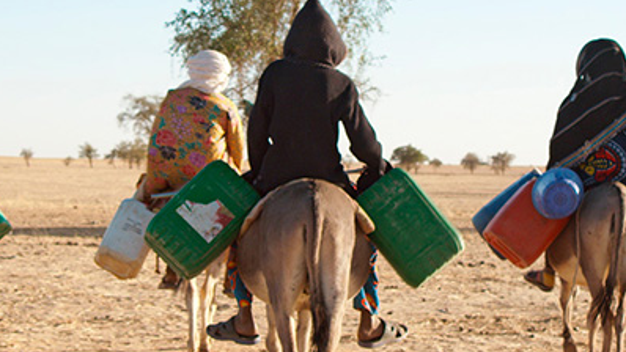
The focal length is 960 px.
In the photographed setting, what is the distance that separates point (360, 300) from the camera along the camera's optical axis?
6.75 meters

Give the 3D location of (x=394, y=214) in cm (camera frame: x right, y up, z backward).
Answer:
(54, -25, -630)

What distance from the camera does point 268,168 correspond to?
6439mm

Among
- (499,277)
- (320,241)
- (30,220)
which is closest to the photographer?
(320,241)

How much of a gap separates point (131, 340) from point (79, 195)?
34.1m

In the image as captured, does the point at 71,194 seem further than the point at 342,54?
Yes

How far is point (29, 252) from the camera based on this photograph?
56.2 feet

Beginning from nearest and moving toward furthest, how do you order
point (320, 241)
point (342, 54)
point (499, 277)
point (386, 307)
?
point (320, 241) < point (342, 54) < point (386, 307) < point (499, 277)

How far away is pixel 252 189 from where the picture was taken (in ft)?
21.0

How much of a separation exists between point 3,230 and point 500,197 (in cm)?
449

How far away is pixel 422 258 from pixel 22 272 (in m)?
9.55

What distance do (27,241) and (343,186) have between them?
14.2 m

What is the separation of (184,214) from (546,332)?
17.5 feet

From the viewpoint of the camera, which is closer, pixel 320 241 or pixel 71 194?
pixel 320 241

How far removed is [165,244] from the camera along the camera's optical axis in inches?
253

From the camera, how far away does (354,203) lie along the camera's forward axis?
19.7 ft

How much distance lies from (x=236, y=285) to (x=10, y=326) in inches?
180

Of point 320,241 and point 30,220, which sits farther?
point 30,220

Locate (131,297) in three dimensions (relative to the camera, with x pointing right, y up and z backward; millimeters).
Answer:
(-2368, -1592, -12550)

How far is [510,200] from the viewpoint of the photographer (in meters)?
8.07

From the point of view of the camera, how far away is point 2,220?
8.50m

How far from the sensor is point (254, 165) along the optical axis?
22.1 ft

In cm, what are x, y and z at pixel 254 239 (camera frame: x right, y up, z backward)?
(-38, -41, -617)
